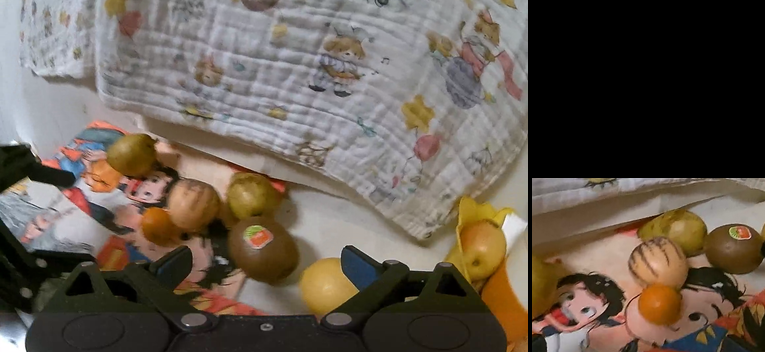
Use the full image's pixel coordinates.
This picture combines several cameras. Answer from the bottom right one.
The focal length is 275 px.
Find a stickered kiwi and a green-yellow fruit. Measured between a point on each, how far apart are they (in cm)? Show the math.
Stickered kiwi: pixel (735, 249), depth ≈ 24.8 cm
Green-yellow fruit: pixel (674, 229), depth ≈ 27.4 cm
Offset across the image ≈ 6.0 cm
Depth offset = 27.4 - 24.8 = 2.6 cm
Distance = sqrt(offset across the image^2 + depth offset^2) = sqrt(6.0^2 + 2.6^2) = 6.5 cm
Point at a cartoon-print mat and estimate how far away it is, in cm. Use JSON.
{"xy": [594, 346], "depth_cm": 21.0}
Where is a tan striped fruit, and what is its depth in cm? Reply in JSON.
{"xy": [658, 262], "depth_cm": 23.1}
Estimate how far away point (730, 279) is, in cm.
26.7
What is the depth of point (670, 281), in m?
0.231
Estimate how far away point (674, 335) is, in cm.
21.5
